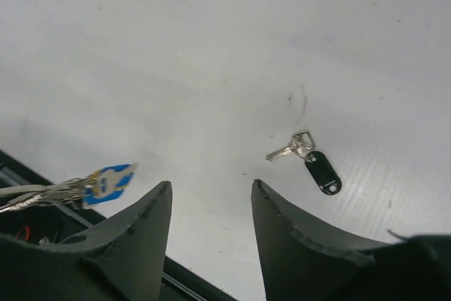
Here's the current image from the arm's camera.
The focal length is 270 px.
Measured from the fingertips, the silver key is 16.7 cm away.
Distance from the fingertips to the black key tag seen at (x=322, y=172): 17.0 cm.
